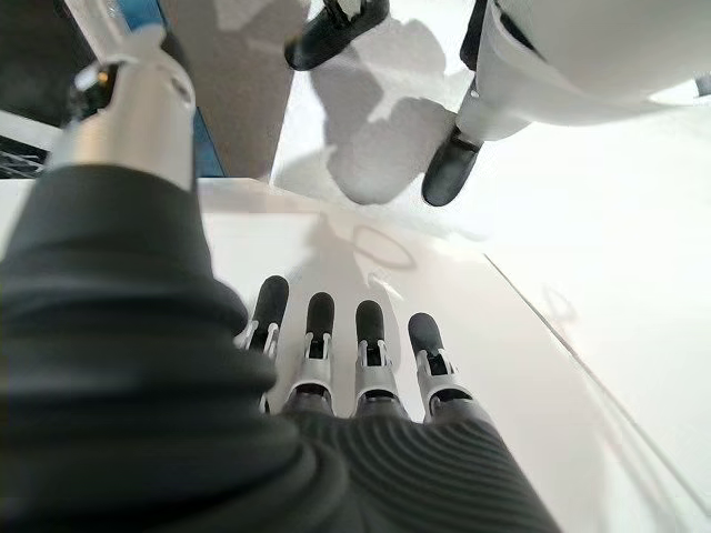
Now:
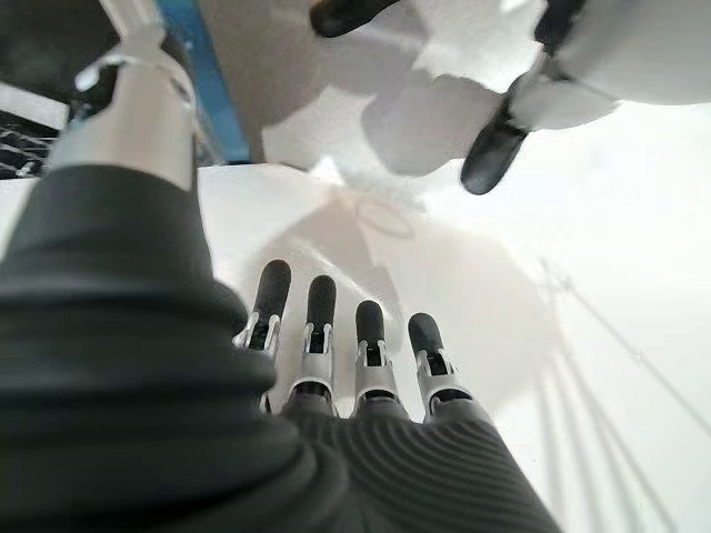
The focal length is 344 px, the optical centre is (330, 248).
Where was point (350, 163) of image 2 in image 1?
[323, 180]
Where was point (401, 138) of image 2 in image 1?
[369, 156]
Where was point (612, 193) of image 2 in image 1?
[565, 205]
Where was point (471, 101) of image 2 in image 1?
[430, 121]
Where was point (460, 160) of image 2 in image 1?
[421, 175]
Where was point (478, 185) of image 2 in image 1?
[437, 198]
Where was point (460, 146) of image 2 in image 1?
[421, 162]
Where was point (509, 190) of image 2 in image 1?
[471, 203]
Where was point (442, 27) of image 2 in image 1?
[400, 57]
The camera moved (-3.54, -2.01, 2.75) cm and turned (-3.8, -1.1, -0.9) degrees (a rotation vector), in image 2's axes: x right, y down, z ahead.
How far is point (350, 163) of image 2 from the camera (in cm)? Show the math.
Match in image 1: (323, 180)
Lens distortion: small
Corrected for the turn = (323, 180) rotated by (3.8, 1.1, 0.9) degrees = (331, 156)
Shift in x = 331 - 350 = -19 px
Pixels from centre = 331 - 330 = 1 px
Depth = (focal length · move right - pixels from centre · move ahead) / shift = (344 · (-3.54) - 1 · 2.75) / (-19) = (-1217.76 - 2.75) / (-19) = -1220.51 / (-19) = 64.2 cm
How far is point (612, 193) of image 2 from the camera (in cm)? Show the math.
Match in image 1: (565, 205)
Lens distortion: too large to triangulate
Depth by eye ≈ 58.0 cm
